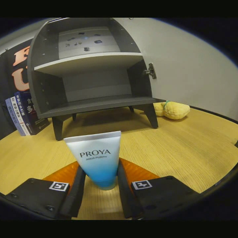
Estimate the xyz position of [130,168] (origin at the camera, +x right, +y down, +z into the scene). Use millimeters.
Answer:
(15, 60, 105)

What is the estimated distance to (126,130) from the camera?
33.6cm

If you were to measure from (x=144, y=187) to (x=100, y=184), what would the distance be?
0.076 meters

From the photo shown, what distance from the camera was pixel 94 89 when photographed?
16.67 inches

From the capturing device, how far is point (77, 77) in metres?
0.399

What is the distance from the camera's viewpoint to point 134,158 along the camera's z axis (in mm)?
207

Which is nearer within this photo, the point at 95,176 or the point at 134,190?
the point at 134,190

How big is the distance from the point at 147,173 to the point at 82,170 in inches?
2.71

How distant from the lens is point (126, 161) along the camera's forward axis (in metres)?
0.123

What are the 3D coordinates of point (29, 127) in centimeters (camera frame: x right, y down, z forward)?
(-35.3, 3.6, 32.6)

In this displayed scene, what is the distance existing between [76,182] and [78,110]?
0.580 feet

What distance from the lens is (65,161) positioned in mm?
204

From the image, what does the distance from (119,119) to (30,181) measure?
40.0cm

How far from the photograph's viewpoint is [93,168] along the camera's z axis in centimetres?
9.6

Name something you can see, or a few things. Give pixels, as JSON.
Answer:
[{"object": "tube", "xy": [95, 158]}]

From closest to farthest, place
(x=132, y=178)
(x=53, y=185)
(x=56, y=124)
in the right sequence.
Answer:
(x=53, y=185) < (x=132, y=178) < (x=56, y=124)

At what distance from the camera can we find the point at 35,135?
339 millimetres

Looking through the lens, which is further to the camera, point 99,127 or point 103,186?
point 99,127
